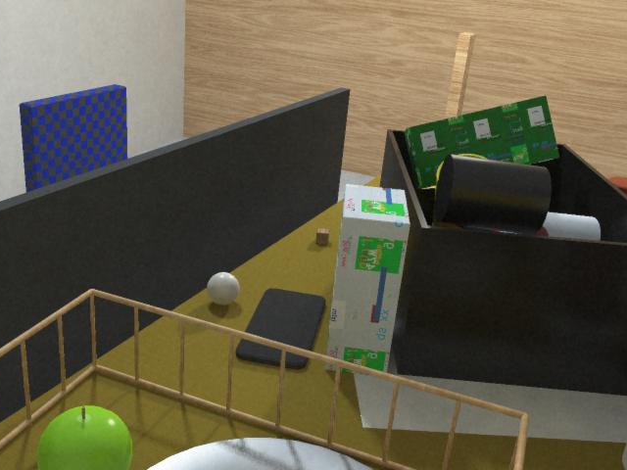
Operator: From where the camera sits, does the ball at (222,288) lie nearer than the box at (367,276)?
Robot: No.
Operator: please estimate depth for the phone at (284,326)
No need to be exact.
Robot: 31 inches.
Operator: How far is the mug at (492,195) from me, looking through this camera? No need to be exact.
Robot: 28 inches.
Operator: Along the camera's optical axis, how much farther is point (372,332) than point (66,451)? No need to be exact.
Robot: 8 inches.
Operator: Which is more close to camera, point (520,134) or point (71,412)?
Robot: Point (71,412).
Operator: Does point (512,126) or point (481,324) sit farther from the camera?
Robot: Point (512,126).
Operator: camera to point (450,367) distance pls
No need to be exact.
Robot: 29 inches.
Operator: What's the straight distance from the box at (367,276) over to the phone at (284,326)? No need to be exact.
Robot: 6 inches.
